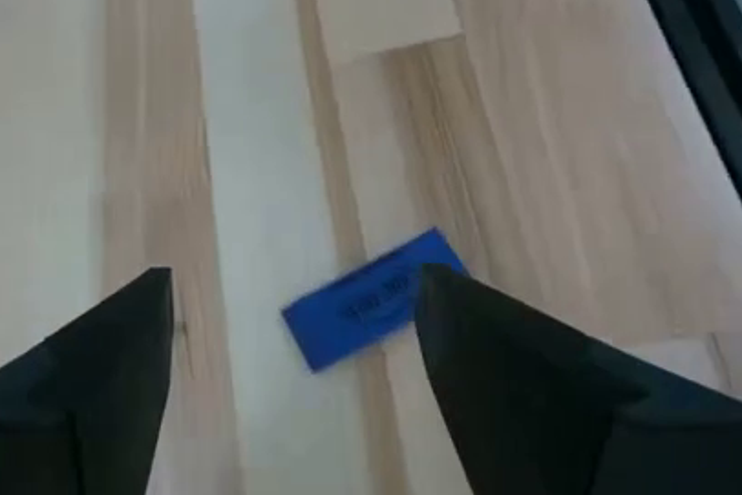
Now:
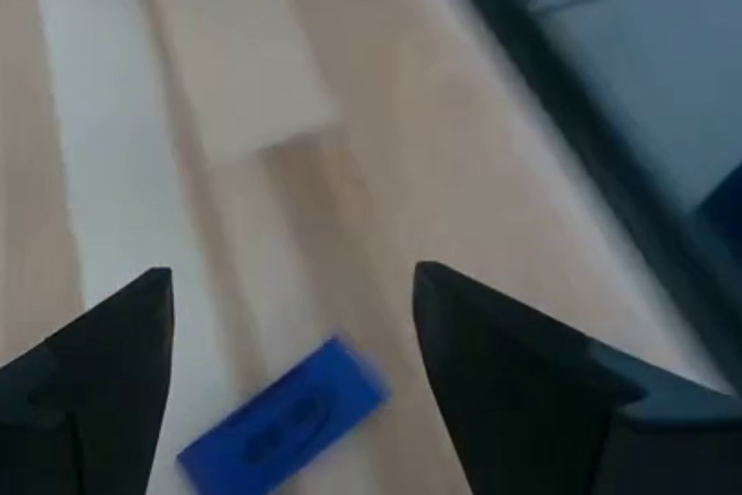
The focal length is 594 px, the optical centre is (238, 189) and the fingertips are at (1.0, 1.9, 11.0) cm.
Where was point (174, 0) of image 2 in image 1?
out of view
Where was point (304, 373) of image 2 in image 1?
[401, 256]
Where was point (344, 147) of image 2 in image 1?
[463, 55]
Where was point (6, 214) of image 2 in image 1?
[147, 94]
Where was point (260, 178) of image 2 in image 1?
[379, 79]
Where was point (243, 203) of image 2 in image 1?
[361, 101]
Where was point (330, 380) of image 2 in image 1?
[423, 264]
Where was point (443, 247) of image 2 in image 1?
[547, 156]
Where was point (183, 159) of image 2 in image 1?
[308, 56]
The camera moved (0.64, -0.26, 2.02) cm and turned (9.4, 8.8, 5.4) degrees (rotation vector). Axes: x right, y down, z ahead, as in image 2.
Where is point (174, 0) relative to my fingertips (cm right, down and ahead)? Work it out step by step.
Same point in image 1: out of view, so can't triangulate
Depth ≈ 21.6 cm
Right of the camera = (x - centre x) × depth / focal length = (174 - 238) × 21.6 / 594 = -2.3 cm
Down from the camera = (y - centre y) × depth / focal length = (0 - 189) × 21.6 / 594 = -6.9 cm
Offset = (right, down, depth) - fingertips = (-2.3, -6.9, 21.6) - (1.0, 1.9, 11.0) = (-3.3, -8.8, 10.6) cm
Would the fingertips close on that exact spot? no
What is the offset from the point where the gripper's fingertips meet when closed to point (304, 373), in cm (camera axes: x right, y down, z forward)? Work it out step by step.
Same point in image 1: (401, 256)
Lens distortion: small
Corrected for the turn = (401, 256) rotated by (-9.4, -8.8, -5.4) degrees = (320, 342)
Disparity in y = 342 - 373 = -31 px
Pixels from centre = 342 - 189 = 153 px
Depth = (focal length × move down - pixels from centre × move ahead) / disparity = (594 × (-0.26) - 153 × 2.02) / (-31) = (-154.44 - 309.06) / (-31) = -463.5 / (-31) = 15.0 cm
Right of the camera = (x - centre x) × depth / focal length = (304 - 238) × 15.0 / 594 = 1.7 cm
Down from the camera = (y - centre y) × depth / focal length = (373 - 189) × 15.0 / 594 = 4.6 cm
Offset = (right, down, depth) - fingertips = (1.7, 4.6, 15.0) - (1.0, 1.9, 11.0) = (0.7, 2.7, 4.0) cm
Would the fingertips close on that exact spot? no
